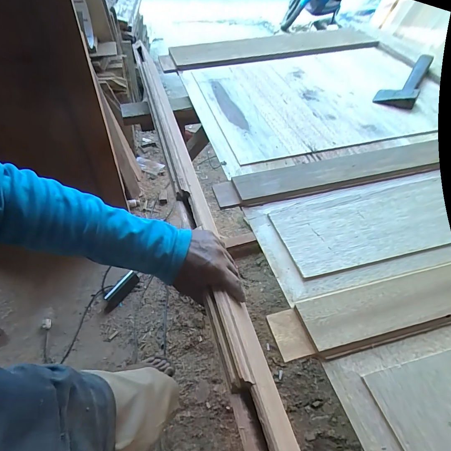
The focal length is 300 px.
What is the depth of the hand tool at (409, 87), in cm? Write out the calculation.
Opposite edges: (375, 103), (432, 56)
Real span across the line of sight ~ 24.8 cm
Span in pixels = sqrt((432 - 375)**2 + (103 - 56)**2) = 74 px
Distance = focal length * real span / span in pixels = 300 * 24.8 / 74 = 100.5 cm
